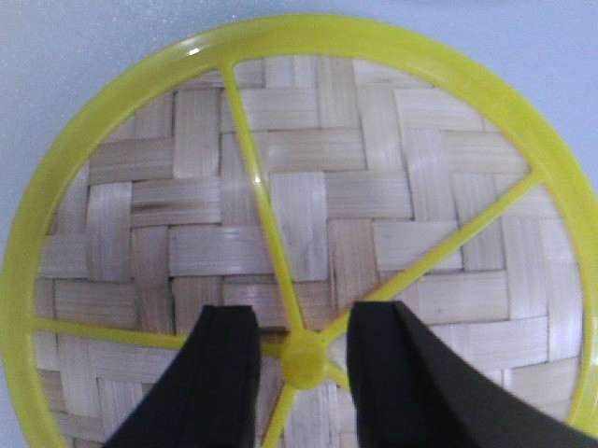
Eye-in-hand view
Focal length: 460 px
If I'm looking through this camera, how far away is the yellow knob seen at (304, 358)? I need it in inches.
From the viewpoint of this photo, the yellow knob seen at (304, 358) is 5.4 in away.
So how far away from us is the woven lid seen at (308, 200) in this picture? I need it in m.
Along the camera's viewing axis, the woven lid seen at (308, 200) is 0.147 m out.
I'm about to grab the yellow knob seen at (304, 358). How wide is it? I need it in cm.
To fit around the yellow knob seen at (304, 358), the fingers should spread 1.3 cm.
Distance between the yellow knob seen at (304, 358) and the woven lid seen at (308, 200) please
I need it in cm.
The 3D distance between the yellow knob seen at (304, 358) and the woven lid seen at (308, 200) comes to 4.9 cm.
